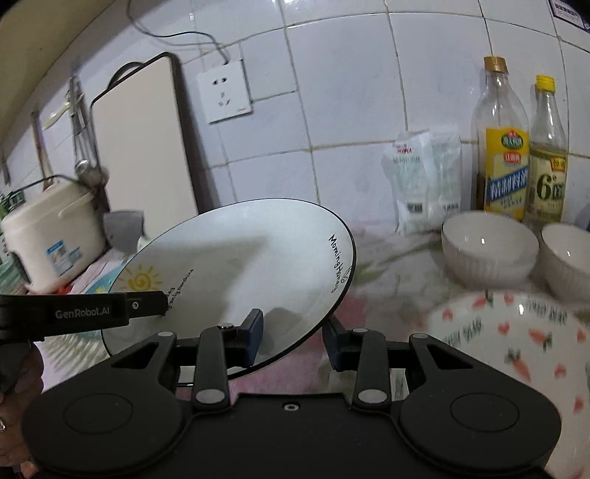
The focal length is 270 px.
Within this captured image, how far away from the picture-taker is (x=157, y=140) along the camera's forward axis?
424 millimetres

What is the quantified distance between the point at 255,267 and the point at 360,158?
0.895 feet

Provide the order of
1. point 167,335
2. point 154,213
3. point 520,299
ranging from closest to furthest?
point 167,335, point 520,299, point 154,213

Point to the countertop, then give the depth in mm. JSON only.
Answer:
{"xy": [383, 258], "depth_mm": 342}

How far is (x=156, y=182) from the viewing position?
0.462 m

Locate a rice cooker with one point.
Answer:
[51, 235]

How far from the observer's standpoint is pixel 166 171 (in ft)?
1.464

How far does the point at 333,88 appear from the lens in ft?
1.123

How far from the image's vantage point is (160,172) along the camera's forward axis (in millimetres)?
451

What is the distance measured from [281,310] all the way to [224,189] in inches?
14.64

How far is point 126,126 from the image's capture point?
0.430 meters

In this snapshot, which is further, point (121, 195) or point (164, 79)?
point (121, 195)

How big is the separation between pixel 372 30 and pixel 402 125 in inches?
5.91

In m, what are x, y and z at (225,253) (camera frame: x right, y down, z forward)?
(-0.055, -0.001, 0.230)

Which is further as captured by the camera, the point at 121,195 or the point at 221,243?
the point at 121,195

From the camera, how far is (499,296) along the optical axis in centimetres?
19.5

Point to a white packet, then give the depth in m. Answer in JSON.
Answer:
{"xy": [427, 184], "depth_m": 0.337}

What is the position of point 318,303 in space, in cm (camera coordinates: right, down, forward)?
(1.6, 2.8, 15.5)

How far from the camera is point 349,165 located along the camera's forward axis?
402mm

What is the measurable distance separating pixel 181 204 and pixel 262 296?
13.76 inches
